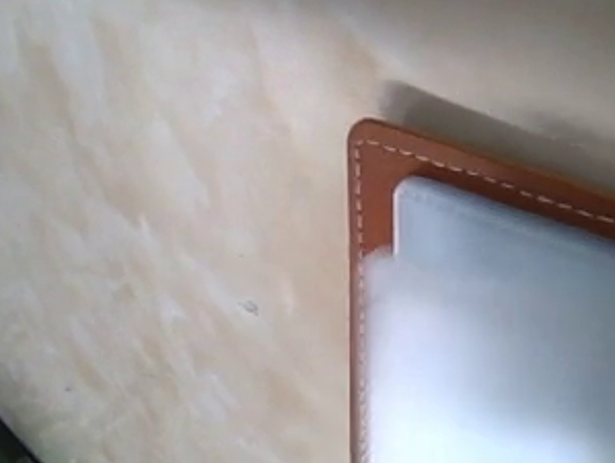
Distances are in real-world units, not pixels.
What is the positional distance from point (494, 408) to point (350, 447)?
5.3 cm

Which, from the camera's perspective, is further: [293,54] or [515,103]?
[293,54]

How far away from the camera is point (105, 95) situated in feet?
0.67

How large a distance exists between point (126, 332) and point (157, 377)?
0.02 metres

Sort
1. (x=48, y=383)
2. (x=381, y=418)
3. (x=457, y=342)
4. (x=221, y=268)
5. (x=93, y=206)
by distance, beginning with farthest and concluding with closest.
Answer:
1. (x=48, y=383)
2. (x=93, y=206)
3. (x=221, y=268)
4. (x=381, y=418)
5. (x=457, y=342)

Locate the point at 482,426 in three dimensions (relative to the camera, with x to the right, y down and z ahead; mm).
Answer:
(29, 32, 129)

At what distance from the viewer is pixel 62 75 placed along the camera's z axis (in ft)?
0.72

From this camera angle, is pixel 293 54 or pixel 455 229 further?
pixel 293 54

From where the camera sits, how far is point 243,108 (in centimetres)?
16.0

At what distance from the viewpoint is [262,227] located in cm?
17.0

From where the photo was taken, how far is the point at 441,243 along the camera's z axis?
12.3cm

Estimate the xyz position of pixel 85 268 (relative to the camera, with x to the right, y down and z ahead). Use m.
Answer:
(-0.067, 0.012, 0.260)

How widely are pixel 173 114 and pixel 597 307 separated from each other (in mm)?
110

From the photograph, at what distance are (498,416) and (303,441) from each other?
0.07 m

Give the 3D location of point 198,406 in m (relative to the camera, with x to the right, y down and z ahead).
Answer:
(-0.030, 0.049, 0.231)

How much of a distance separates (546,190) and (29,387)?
0.31 metres

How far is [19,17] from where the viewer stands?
228 millimetres

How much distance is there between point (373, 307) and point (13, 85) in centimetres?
15.3

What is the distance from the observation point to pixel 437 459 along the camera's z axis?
0.14 meters

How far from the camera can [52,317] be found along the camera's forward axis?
12.00 inches

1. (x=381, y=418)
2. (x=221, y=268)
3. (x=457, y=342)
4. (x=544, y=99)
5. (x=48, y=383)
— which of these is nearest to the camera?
(x=544, y=99)

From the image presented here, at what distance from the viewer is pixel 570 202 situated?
10.4 cm

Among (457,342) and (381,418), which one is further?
(381,418)
